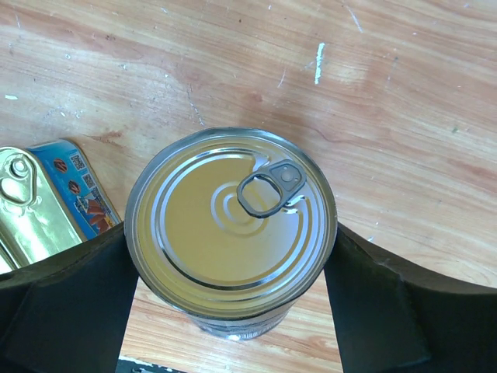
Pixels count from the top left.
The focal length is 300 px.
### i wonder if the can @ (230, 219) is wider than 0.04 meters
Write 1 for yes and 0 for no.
1

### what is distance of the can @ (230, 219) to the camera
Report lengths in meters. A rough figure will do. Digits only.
0.12

